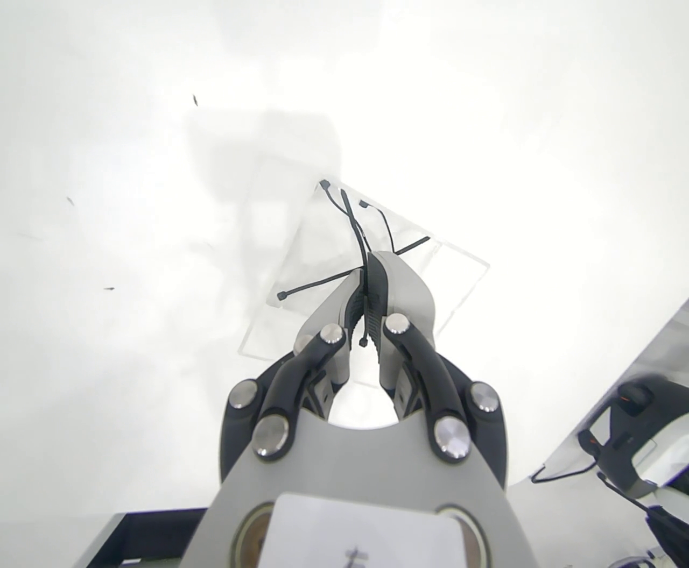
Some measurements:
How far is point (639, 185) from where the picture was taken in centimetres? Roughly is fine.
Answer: ~16cm
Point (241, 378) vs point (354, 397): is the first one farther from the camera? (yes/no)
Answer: No
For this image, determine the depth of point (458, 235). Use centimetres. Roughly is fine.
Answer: ~15cm
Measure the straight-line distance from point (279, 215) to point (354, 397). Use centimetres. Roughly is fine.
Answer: ~16cm
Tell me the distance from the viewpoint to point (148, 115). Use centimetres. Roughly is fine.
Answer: ~10cm
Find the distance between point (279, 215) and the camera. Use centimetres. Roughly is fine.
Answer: ~13cm
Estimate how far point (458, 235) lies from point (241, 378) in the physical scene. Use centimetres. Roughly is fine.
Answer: ~18cm
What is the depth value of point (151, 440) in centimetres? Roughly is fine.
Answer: ~18cm
